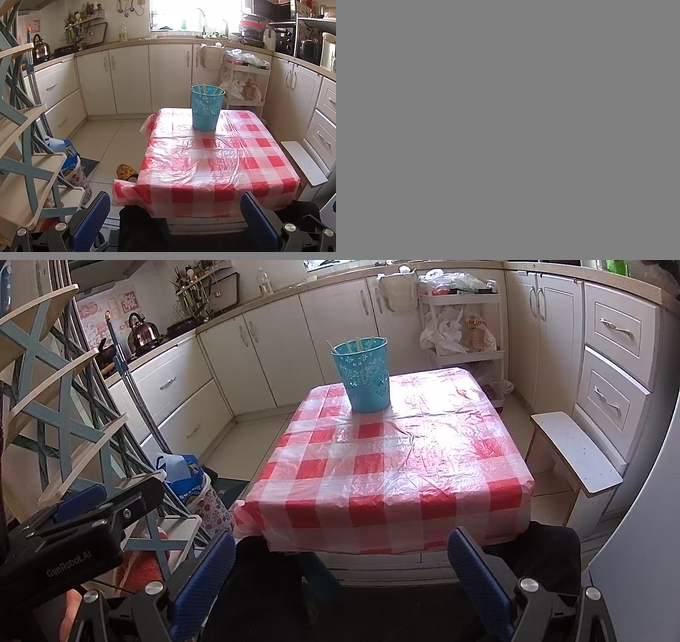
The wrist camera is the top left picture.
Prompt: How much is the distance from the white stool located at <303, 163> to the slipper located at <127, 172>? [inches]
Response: 41.4in

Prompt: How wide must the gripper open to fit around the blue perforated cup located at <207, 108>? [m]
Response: 0.114m

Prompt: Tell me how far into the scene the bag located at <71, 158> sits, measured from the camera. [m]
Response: 0.654m

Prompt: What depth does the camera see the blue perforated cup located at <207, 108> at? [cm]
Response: 57.0cm

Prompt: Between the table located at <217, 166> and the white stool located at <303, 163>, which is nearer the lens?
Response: The table

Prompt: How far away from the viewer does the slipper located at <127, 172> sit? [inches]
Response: 37.0in

